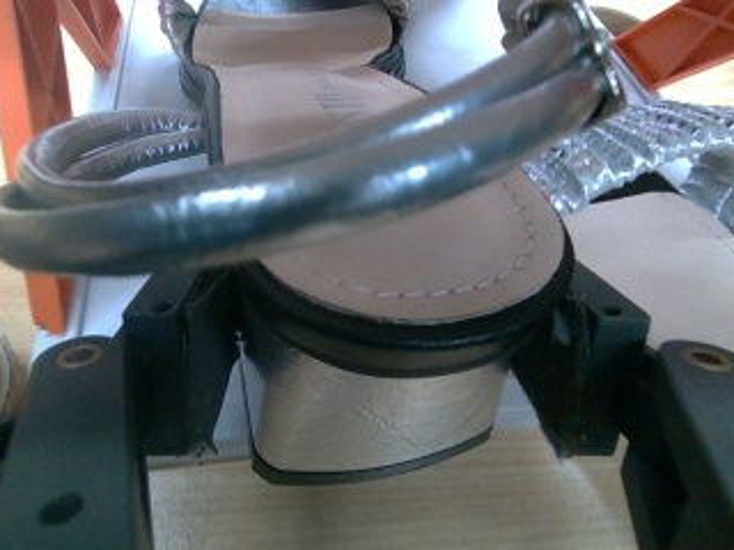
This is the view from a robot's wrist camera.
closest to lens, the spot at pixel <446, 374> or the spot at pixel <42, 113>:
spot at pixel <446, 374>
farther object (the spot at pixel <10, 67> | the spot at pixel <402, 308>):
spot at pixel <10, 67>
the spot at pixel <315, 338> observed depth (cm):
7.1
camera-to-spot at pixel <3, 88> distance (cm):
9.9
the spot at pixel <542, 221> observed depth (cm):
8.7
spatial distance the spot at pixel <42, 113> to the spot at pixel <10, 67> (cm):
1.0
